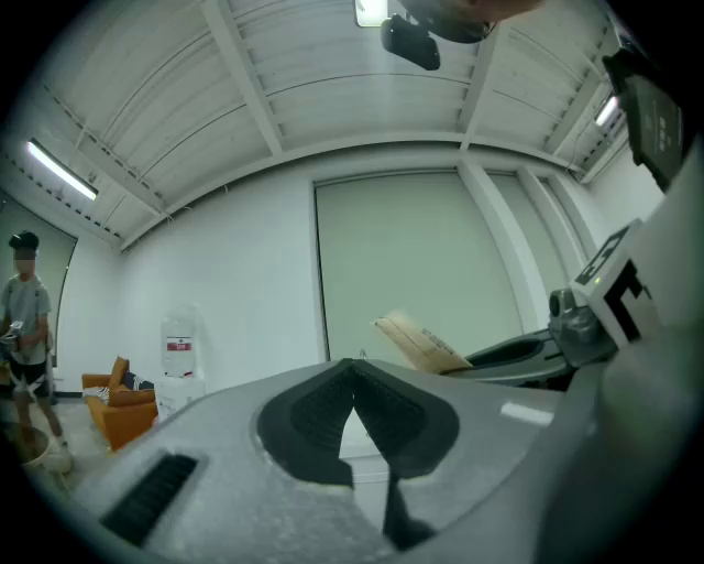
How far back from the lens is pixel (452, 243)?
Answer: 4.3 feet
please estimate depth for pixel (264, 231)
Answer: 4.2 feet
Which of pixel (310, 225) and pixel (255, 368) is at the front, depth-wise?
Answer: pixel (255, 368)
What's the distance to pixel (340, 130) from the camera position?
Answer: 4.3 feet
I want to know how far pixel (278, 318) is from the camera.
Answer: 3.4 feet
